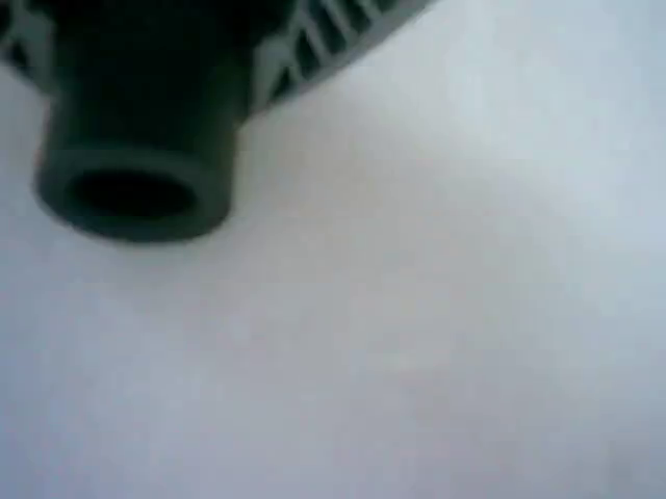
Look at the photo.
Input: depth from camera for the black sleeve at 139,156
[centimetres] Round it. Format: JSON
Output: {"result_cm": 7}
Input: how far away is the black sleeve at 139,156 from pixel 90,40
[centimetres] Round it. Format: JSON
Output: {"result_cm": 2}
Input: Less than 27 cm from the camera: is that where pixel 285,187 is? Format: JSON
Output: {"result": true}
